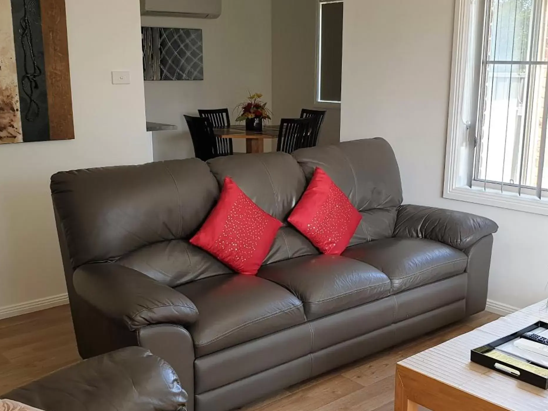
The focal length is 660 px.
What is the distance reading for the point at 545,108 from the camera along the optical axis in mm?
3686

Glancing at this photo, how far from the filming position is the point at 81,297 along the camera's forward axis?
2750mm

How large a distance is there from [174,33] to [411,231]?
4.93 metres

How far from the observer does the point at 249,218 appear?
126 inches

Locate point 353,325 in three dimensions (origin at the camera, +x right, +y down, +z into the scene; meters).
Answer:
(0.37, 0.56, 3.06)

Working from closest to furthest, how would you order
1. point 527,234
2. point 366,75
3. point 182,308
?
1. point 182,308
2. point 527,234
3. point 366,75

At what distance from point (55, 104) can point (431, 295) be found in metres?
2.41

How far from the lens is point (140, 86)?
430cm

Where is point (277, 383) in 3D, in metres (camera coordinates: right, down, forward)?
(0.02, 0.78, 2.83)

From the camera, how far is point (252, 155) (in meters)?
3.59

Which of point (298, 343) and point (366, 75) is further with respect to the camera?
point (366, 75)

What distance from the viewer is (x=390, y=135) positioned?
4500 millimetres

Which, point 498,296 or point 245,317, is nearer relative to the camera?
point 245,317

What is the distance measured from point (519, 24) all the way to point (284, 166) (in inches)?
60.7

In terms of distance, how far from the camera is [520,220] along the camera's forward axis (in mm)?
3856

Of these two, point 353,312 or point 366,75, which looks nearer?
point 353,312

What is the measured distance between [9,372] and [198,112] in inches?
213

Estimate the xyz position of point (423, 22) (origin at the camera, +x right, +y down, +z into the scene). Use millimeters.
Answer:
(932, -1131, 4202)

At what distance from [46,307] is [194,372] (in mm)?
1880

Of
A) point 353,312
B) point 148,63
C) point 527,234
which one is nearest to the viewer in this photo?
point 353,312

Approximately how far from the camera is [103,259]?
2.90 m

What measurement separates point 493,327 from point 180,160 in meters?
1.62

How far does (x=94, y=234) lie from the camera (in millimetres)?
2874
